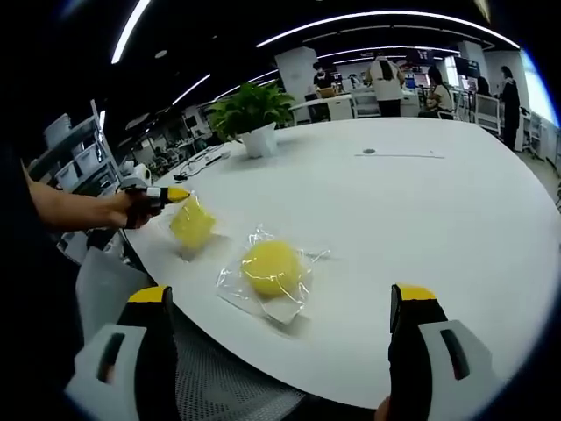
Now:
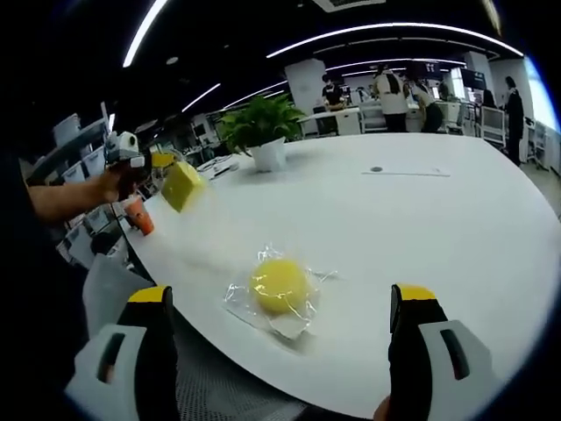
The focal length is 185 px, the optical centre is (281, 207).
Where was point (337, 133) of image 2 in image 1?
[330, 120]
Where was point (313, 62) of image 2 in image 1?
[304, 50]
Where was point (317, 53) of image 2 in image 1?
[308, 41]
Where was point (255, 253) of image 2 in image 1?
[246, 236]
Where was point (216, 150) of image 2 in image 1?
[208, 141]
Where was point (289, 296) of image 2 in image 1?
[281, 278]
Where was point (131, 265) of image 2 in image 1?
[127, 259]
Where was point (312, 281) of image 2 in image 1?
[304, 262]
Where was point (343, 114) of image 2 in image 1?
[334, 101]
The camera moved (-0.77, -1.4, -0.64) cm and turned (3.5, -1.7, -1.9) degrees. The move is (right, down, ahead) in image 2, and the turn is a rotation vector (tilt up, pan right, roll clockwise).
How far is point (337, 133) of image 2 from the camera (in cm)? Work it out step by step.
Match in image 1: (330, 120)
Lens distortion: too large to triangulate
Estimated depth ~ 311.8 cm
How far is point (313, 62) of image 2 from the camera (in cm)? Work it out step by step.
Match in image 1: (304, 50)
Lens distortion: too large to triangulate
Estimated depth ~ 409.6 cm
